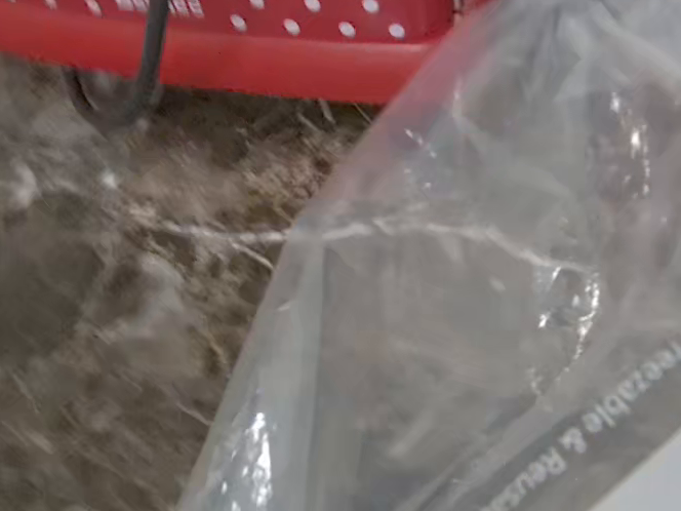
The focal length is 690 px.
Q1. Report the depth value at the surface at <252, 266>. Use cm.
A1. About 30.2 cm

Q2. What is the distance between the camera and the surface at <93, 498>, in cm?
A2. About 27.7 cm

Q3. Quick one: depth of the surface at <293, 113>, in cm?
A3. About 33.1 cm

